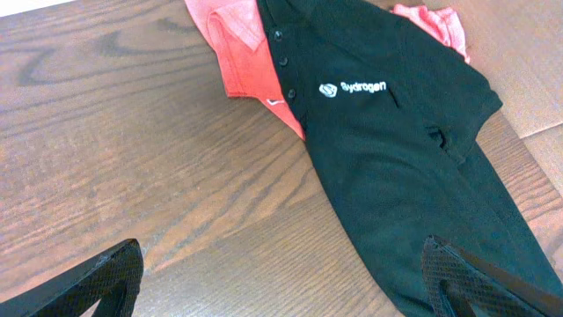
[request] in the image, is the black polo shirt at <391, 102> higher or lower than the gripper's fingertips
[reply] Higher
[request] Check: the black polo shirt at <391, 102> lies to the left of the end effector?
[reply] No
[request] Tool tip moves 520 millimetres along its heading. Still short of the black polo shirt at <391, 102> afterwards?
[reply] No
